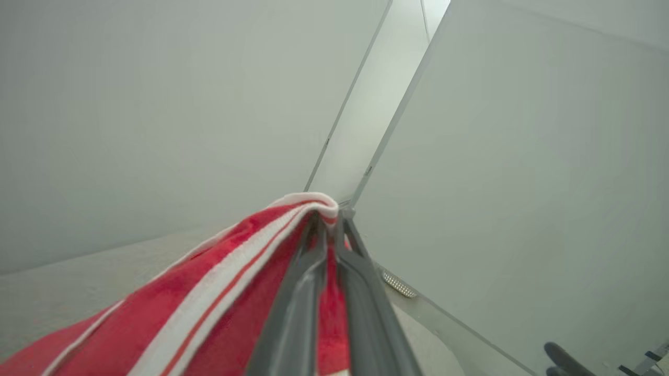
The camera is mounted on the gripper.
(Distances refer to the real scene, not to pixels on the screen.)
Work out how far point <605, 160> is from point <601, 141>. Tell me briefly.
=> About 1.8 inches.
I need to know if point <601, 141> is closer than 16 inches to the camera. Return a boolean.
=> False
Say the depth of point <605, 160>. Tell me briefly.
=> 23.0 inches from the camera.
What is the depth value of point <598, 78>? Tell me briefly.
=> Maybe 22.9 inches.
